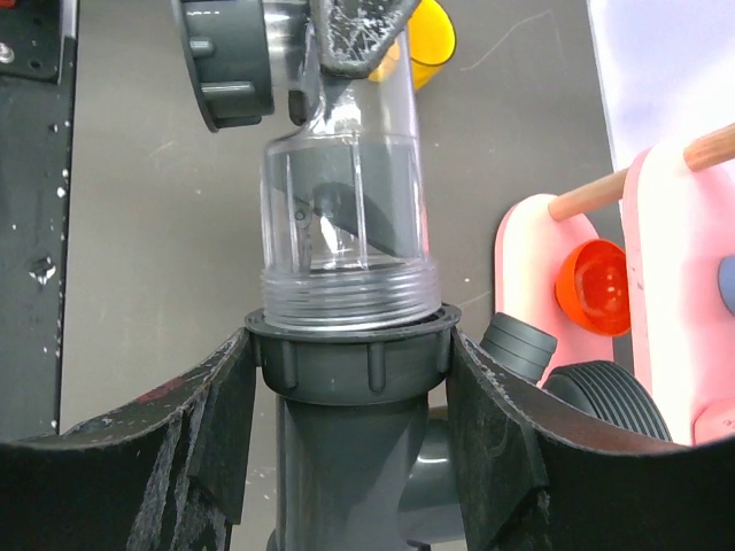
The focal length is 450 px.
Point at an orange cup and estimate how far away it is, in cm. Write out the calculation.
Location: (592, 288)
Opposite edges: (587, 242), (594, 333)
Size in the image = sqrt((594 - 587)**2 + (333 - 242)**2) = 91 px
True size ~ 10.4 cm
Distance = focal length * true size / size in the image = 450 * 10.4 / 91 = 51.4 cm
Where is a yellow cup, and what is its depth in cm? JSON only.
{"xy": [431, 39], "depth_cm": 47.9}
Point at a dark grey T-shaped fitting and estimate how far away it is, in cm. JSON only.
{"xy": [346, 460], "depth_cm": 13.2}
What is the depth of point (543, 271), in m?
0.55
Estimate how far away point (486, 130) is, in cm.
59.1
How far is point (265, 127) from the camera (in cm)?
45.9
